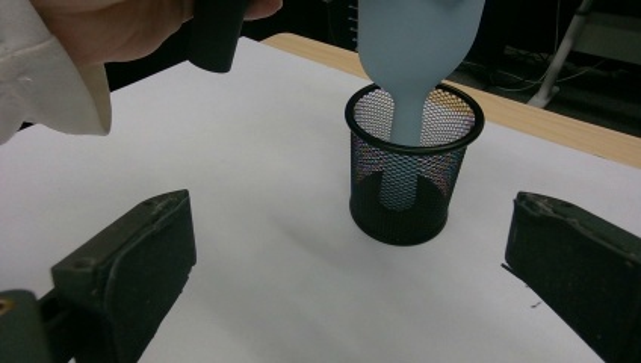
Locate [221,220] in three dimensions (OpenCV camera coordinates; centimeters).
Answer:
(-8.6, 3.4, 28.8)

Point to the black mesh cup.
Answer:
(414, 171)

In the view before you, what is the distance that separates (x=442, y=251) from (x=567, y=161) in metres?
0.172

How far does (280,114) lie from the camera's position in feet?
1.319

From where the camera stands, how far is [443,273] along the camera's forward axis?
239mm

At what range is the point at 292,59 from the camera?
0.506 m

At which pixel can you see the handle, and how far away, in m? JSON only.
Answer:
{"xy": [405, 129], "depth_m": 0.226}

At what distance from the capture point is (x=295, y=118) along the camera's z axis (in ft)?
1.289

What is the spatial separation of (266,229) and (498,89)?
1663 millimetres

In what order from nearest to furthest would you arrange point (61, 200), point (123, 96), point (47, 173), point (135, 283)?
point (135, 283)
point (61, 200)
point (47, 173)
point (123, 96)

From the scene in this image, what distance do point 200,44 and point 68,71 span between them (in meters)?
0.065

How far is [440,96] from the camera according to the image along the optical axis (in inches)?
9.56

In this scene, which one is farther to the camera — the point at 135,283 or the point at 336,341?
the point at 336,341

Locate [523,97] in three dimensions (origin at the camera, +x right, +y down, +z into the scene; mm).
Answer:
(958, -392, 1532)

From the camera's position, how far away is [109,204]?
1.012ft

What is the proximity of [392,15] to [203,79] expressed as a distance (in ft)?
1.240

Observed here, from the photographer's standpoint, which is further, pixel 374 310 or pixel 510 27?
pixel 510 27

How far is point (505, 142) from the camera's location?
33.8cm

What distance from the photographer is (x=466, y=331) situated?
8.23 inches
